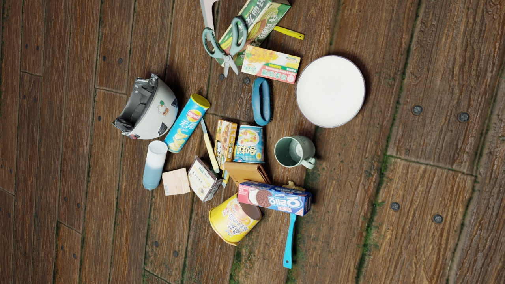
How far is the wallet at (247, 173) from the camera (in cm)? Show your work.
Edge pixels: (224, 163), (270, 183)
True span parallel to the image plane ≈ 15.4 cm
Span in pixels = √((270 − 224)² + (183 − 163)²) = 50 px
Focal length ≈ 360 px
Distance from the camera = focal length × true span ÷ span in pixels = 360 × 15.4 ÷ 50 = 110.9 cm
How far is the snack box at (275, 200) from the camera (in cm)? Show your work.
Edge pixels: (238, 191), (311, 205)
True span parallel to the image plane ≈ 21.1 cm
Span in pixels = √((311 − 238)² + (205 − 191)²) = 74 px
Distance from the camera = focal length × true span ÷ span in pixels = 360 × 21.1 ÷ 74 = 102.6 cm
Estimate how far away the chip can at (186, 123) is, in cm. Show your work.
Edge pixels: (203, 97), (168, 150)
True span parallel to the image plane ≈ 21.6 cm
Span in pixels = √((203 − 168)² + (150 − 97)²) = 64 px
Distance from the camera = focal length × true span ÷ span in pixels = 360 × 21.6 ÷ 64 = 121.5 cm
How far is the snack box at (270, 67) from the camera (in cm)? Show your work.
Edge pixels: (243, 58), (297, 70)
True span parallel to the image plane ≈ 15.6 cm
Span in pixels = √((297 − 243)² + (70 − 58)²) = 55 px
Distance from the camera = focal length × true span ÷ span in pixels = 360 × 15.6 ÷ 55 = 102.1 cm
